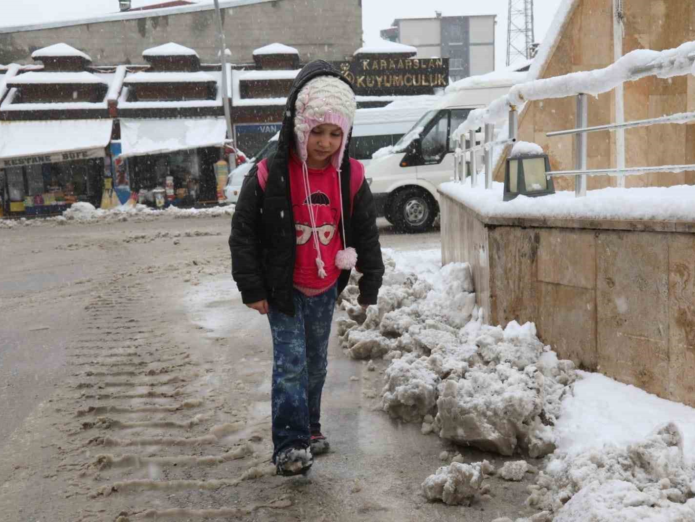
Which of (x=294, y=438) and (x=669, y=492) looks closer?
(x=669, y=492)

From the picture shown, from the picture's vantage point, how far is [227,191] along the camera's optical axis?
21.5 metres

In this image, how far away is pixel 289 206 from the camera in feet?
10.7

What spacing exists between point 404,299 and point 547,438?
2.55 metres

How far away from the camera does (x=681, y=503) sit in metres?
2.71

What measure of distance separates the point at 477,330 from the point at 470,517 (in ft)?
6.73

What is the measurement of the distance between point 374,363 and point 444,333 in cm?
63

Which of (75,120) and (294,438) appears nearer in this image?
(294,438)

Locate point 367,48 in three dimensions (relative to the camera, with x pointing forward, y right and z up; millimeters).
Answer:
(31239, 855, 9262)

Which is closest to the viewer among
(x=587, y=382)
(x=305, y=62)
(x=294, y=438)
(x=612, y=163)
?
(x=294, y=438)

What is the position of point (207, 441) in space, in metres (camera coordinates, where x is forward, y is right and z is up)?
(3.82, -0.74, -0.96)

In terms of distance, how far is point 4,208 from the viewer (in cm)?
2823

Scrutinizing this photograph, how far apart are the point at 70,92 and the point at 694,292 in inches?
1160

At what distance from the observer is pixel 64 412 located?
4351 millimetres

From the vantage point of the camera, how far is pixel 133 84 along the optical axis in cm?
2917

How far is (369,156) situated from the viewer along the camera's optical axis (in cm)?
1595

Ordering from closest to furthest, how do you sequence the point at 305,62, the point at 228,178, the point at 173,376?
the point at 173,376
the point at 228,178
the point at 305,62

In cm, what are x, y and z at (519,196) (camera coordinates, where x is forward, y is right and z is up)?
(484, 116, 44)

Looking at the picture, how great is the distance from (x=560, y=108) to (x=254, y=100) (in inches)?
872

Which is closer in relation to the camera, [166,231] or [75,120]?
[166,231]

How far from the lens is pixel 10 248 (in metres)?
14.7

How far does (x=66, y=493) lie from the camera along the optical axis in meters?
3.25

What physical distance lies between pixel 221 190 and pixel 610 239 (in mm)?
25103
